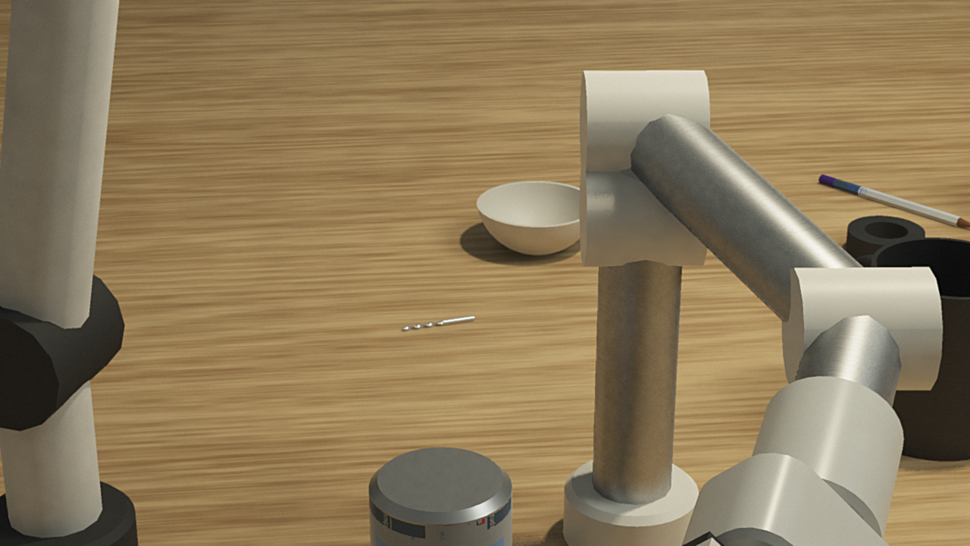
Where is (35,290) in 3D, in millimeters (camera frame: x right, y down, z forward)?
(-219, 8, 909)

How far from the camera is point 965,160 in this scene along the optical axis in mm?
1569

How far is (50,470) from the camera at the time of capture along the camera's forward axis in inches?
37.58

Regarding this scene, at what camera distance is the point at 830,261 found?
0.84 m

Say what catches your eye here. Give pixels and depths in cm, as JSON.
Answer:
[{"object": "bowl", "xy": [532, 211], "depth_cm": 143.1}]

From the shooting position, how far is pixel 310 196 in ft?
4.90

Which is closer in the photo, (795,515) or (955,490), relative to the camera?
(795,515)

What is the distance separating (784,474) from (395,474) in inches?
8.64

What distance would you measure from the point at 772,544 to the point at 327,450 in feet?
1.60

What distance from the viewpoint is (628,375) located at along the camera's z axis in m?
0.97

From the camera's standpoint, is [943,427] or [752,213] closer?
[752,213]

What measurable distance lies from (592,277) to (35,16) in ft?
1.94

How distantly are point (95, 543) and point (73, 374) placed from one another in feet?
0.33

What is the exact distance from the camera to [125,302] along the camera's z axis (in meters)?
1.31

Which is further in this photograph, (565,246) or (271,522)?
(565,246)

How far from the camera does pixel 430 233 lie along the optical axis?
4.672ft

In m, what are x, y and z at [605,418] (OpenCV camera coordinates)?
(0.064, 0.077, 0.987)

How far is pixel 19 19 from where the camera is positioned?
0.85 metres
